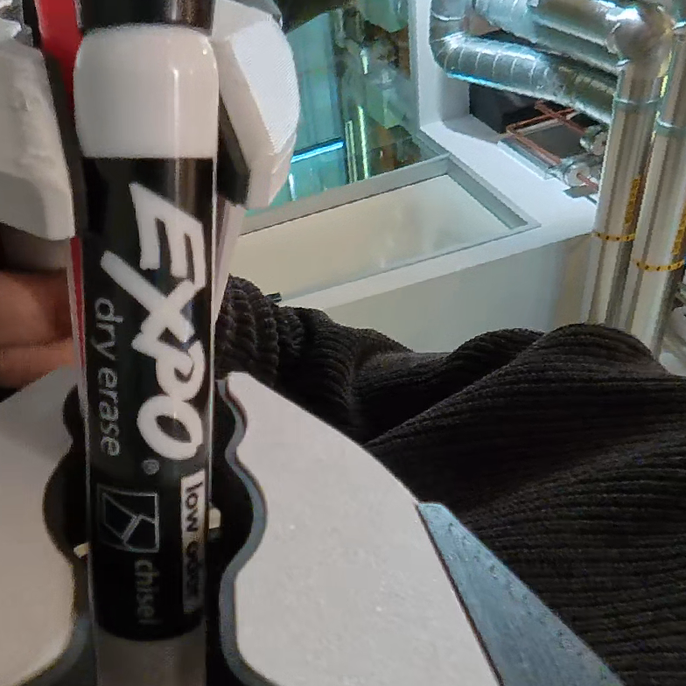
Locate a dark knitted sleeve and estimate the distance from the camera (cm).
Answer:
(600, 541), 31.3 cm

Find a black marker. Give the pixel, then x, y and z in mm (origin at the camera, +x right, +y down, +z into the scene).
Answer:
[145, 295], at (-24, -5, 82)

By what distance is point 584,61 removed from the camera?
3.55 meters

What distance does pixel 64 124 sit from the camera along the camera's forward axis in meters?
0.08

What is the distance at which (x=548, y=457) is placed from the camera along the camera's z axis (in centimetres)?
35.7

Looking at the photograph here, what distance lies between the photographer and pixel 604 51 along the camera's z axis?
316.7 centimetres

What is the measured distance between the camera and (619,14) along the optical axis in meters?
2.91

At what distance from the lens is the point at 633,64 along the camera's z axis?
287.2 centimetres

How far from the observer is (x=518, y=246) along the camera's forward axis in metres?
3.49

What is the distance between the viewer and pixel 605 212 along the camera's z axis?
3195mm
